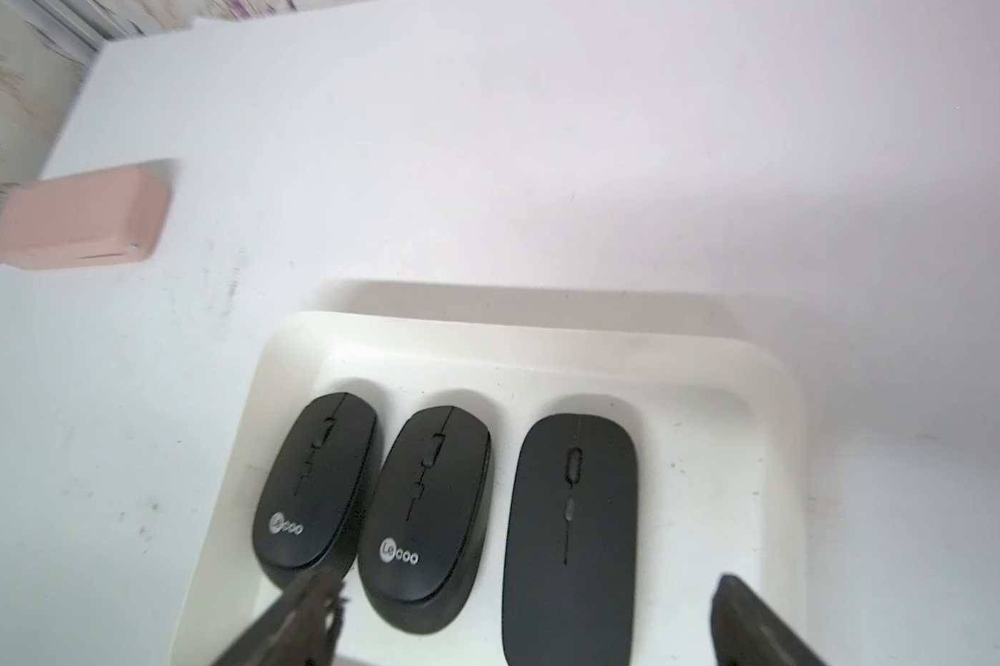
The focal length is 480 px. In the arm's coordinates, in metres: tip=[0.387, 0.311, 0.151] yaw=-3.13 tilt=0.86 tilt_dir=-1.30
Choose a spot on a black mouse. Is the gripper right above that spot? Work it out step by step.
Black mouse: pixel (573, 509)
Where the gripper would land: (595, 558)
Offset right in the image: about -0.009 m
Offset up in the image: about 0.019 m
Image right, in the arm's axes = (cos(yaw), sin(yaw)) = (cos(-3.13), sin(-3.13)) = (-1.000, -0.012)
Image up, in the arm's axes = (-sin(yaw), cos(yaw)) = (0.012, -1.000)
Move = offset right * image right + offset up * image up = -0.009 * (-1.000, -0.012) + 0.019 * (0.012, -1.000) = (0.009, -0.019) m
Target = tip + move = (0.387, 0.311) + (0.009, -0.019) = (0.396, 0.292) m
Length of the move = sqrt(0.009^2 + (-0.019)^2) = 0.021 m
Lined up (within 0.02 m)? 0.021 >= 0.02, so no
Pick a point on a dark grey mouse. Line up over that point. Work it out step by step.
Dark grey mouse: pixel (310, 509)
Where the gripper would land: (595, 558)
Offset right in the image: about -0.142 m
Offset up in the image: about 0.019 m
Image right, in the arm's axes = (cos(yaw), sin(yaw)) = (cos(-3.13), sin(-3.13)) = (-1.000, -0.012)
Image up, in the arm's axes = (-sin(yaw), cos(yaw)) = (0.012, -1.000)
Move = offset right * image right + offset up * image up = -0.142 * (-1.000, -0.012) + 0.019 * (0.012, -1.000) = (0.142, -0.017) m
Target = tip + move = (0.387, 0.311) + (0.142, -0.017) = (0.529, 0.294) m
Length of the move = sqrt(0.142^2 + (-0.017)^2) = 0.143 m
Lined up to begin with (within 0.02 m)? 0.143 >= 0.02, so no
